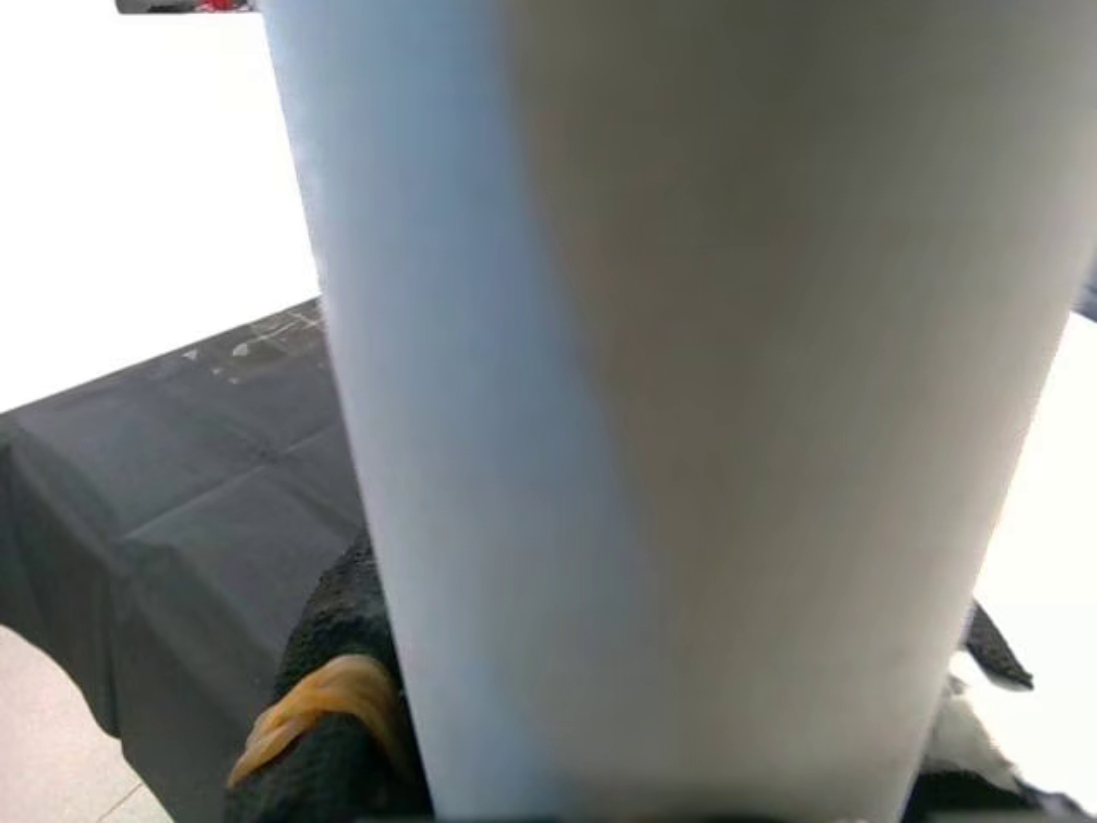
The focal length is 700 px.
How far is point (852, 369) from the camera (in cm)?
4.3
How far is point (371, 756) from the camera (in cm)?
6.1
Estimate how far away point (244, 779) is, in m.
0.061
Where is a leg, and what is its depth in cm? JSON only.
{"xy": [688, 378], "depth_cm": 4.3}
